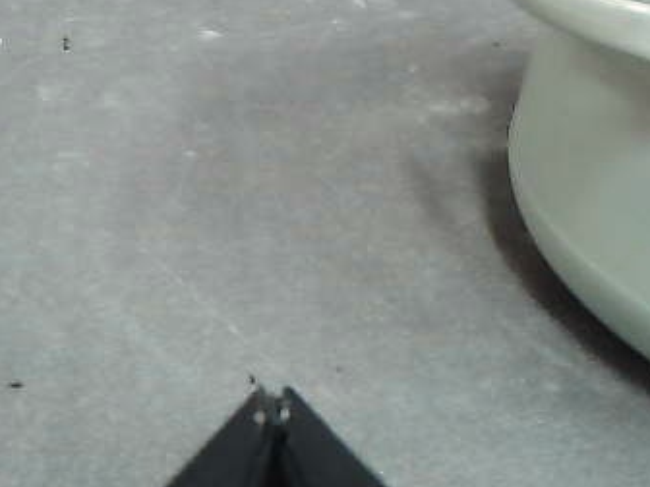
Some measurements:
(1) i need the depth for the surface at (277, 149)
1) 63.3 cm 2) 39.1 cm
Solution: 2
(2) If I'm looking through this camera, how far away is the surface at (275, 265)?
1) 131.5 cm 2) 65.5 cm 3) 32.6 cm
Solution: 3
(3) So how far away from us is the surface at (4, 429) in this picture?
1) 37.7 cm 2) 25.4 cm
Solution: 2
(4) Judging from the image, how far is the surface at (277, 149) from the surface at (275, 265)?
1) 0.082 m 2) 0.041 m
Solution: 1
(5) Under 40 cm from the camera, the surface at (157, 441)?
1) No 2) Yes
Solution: 2
